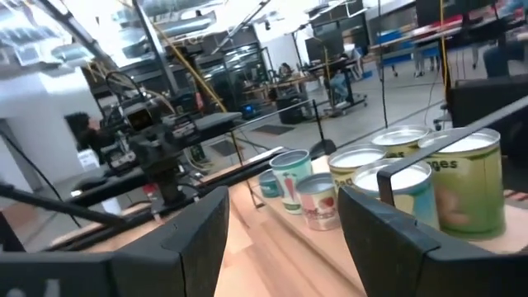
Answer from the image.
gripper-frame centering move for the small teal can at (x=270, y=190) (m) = 0.003 to the right and 0.192 down
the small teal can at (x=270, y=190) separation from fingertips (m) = 0.399
